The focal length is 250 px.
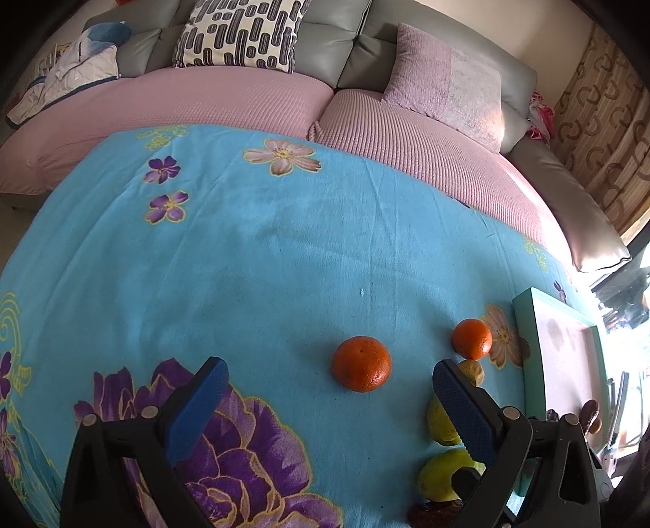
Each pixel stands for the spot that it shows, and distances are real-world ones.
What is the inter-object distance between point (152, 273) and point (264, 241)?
9.1 cm

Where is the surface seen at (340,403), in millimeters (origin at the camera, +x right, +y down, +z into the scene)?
(7, 72, 142)

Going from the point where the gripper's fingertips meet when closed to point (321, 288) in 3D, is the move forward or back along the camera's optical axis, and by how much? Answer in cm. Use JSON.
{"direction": "forward", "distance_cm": 5.1}

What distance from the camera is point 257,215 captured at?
199 millimetres

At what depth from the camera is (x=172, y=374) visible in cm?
12.0

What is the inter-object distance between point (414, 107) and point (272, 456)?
2.449ft

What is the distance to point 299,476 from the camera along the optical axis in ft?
0.365

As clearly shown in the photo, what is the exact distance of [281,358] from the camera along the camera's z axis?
5.81 inches

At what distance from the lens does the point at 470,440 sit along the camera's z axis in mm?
69

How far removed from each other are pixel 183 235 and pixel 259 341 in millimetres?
104

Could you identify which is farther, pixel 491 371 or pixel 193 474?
pixel 491 371

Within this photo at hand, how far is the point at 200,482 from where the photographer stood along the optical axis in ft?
0.303

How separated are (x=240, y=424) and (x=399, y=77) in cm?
77.9

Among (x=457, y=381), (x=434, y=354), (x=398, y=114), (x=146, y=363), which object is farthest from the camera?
(x=398, y=114)

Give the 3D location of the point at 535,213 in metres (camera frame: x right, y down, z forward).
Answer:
(0.490, -0.175, 0.424)

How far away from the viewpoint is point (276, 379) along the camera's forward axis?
0.457ft

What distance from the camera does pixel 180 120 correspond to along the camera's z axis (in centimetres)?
27.9

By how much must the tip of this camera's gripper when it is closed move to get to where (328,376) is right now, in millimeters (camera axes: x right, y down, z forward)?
(0, 22, 19)

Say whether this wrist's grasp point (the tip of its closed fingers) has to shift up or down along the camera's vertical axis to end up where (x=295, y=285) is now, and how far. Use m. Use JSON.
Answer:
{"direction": "up", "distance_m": 0.036}

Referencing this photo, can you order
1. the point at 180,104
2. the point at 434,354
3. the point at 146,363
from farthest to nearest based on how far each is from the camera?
the point at 180,104, the point at 434,354, the point at 146,363

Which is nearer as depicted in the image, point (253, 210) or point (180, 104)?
point (253, 210)

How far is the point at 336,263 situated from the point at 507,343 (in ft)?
0.649

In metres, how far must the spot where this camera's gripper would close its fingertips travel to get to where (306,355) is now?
0.028

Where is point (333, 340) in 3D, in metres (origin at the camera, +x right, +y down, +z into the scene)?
(0.003, 0.036, 0.164)

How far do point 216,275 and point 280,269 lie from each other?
4.7cm

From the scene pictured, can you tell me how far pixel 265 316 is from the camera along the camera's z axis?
15.8 cm

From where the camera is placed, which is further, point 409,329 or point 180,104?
point 180,104
